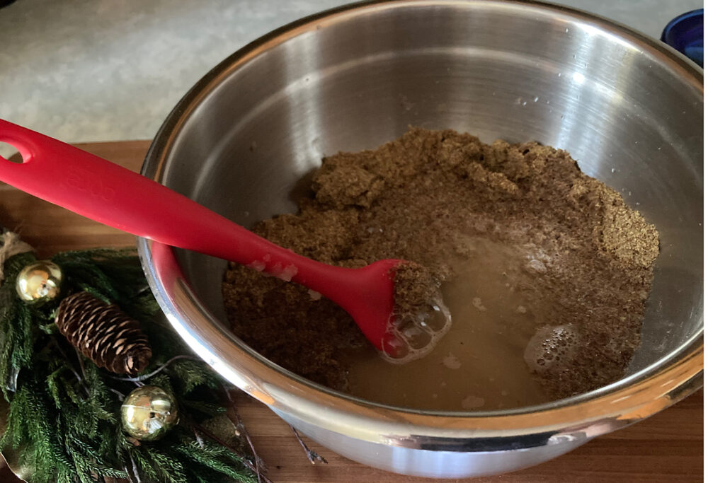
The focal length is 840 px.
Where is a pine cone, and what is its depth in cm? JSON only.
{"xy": [103, 334], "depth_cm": 41.5}
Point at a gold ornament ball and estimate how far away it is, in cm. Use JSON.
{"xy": [149, 413], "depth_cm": 39.5}
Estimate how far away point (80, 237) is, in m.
0.506
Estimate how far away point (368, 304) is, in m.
0.432
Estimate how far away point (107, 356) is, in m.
0.412
